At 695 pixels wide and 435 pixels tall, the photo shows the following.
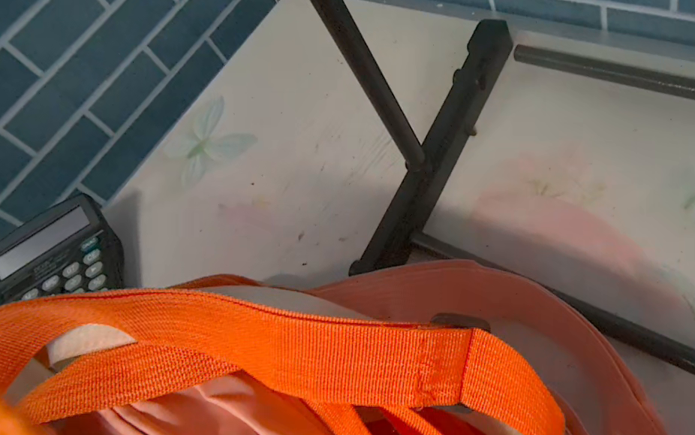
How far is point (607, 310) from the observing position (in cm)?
29.3

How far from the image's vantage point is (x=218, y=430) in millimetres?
238

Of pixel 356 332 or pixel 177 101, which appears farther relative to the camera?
pixel 177 101

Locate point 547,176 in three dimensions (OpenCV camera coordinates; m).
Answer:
(0.155, -0.030, 0.371)

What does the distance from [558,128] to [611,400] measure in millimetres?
217

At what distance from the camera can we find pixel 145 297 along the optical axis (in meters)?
0.251

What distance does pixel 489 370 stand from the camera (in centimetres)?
19.8

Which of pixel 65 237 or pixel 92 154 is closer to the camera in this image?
pixel 65 237

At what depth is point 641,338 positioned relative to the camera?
0.273 meters

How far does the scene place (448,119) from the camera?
1.379 ft

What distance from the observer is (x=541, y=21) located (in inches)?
18.60

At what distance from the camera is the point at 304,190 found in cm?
48.6

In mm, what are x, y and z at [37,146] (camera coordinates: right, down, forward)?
(-295, -61, 607)

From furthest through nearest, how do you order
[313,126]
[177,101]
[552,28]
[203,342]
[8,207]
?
1. [177,101]
2. [8,207]
3. [313,126]
4. [552,28]
5. [203,342]

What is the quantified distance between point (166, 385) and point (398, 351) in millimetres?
112

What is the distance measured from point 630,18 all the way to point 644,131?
0.384 feet

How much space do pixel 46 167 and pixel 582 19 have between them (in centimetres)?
55.4

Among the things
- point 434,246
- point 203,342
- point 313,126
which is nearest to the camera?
point 203,342

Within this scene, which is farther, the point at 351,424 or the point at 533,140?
the point at 533,140

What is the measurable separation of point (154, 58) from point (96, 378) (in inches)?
18.51

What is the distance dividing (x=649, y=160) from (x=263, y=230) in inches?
12.94

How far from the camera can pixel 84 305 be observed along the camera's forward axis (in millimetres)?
258

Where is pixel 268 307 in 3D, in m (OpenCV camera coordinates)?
(-0.032, 0.038, 0.233)
